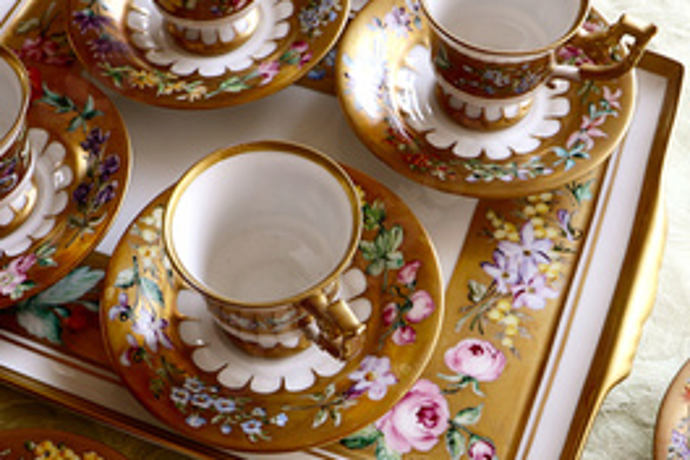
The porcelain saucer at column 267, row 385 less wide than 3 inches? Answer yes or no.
No.
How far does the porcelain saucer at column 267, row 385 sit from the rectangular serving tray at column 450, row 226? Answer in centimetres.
Just about 9.7 centimetres.
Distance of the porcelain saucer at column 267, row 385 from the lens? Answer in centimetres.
It's about 46.0 centimetres away.
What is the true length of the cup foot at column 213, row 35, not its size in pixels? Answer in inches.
Estimated 1.3 inches.
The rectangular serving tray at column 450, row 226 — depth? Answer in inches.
It's 20.0 inches away.
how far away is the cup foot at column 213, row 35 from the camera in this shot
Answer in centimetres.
That's 52.6 centimetres.
